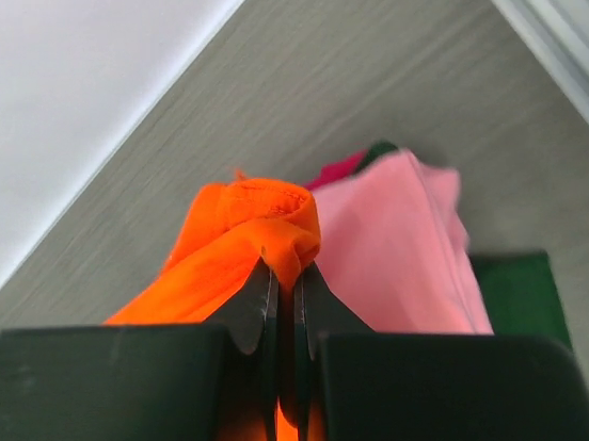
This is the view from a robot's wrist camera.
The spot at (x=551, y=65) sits 250 mm from the camera.
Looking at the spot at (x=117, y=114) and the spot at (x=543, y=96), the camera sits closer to the spot at (x=543, y=96).
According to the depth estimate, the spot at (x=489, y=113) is 272 mm from the camera.
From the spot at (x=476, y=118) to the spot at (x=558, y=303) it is 128 mm.
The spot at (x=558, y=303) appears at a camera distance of 256 mm.
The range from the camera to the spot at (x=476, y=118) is 276 mm.
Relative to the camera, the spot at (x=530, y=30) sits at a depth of 255 mm.
